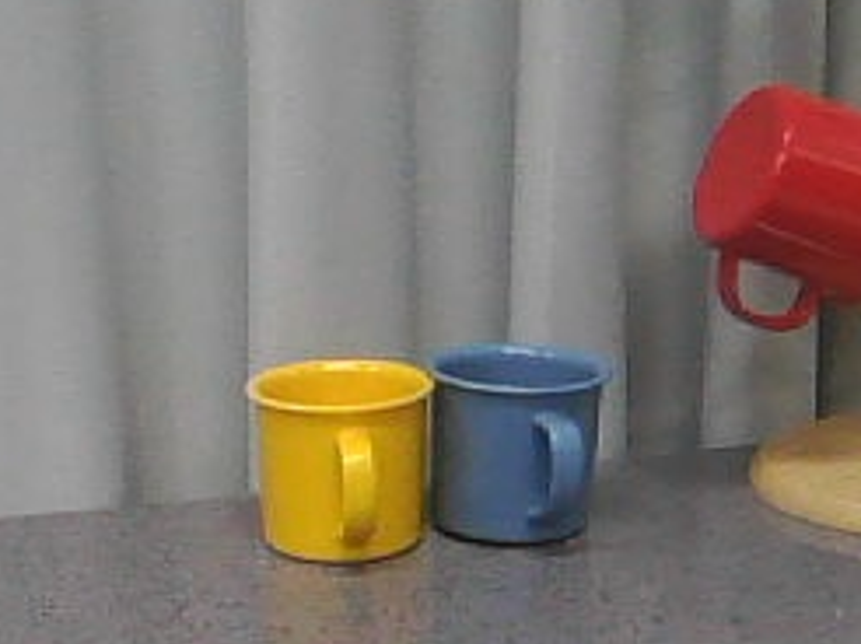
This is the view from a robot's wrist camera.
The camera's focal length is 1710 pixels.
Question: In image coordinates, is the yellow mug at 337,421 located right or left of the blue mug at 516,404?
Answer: left

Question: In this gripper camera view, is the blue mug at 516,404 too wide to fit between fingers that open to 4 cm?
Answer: yep

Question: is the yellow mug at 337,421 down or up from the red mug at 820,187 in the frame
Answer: down

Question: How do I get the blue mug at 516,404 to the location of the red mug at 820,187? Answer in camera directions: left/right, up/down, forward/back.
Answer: 11.3 cm to the right; 8.1 cm up; 2.0 cm back

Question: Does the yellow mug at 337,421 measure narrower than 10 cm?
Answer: yep

